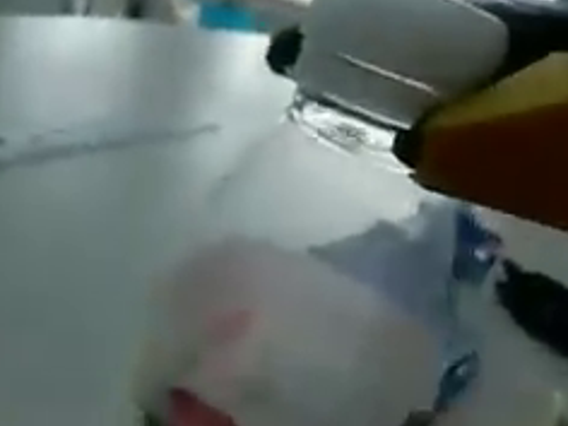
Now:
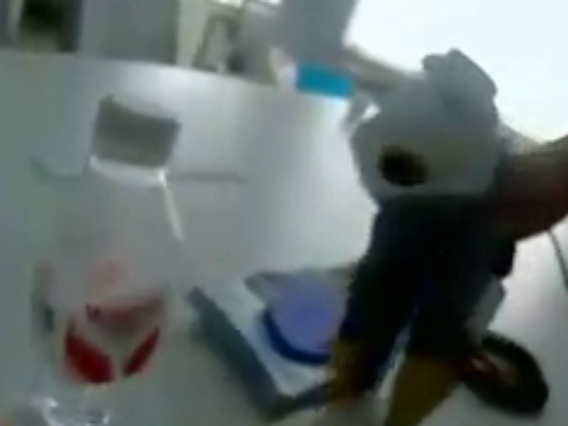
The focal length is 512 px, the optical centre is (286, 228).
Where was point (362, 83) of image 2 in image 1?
[263, 16]
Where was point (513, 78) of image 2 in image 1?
hidden
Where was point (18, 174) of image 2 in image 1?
out of view
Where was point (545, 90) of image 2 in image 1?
hidden
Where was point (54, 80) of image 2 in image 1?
out of view
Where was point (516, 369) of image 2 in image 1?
out of view
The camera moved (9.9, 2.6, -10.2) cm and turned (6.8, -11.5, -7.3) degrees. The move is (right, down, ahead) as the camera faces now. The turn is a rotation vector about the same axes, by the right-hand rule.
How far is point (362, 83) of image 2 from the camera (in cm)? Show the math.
Match in image 1: (263, 16)
Lens distortion: too large to triangulate
Estimated depth ≈ 292.7 cm
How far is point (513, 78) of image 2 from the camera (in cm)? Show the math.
Match in image 1: hidden, so can't triangulate
Estimated depth ≈ 238.4 cm
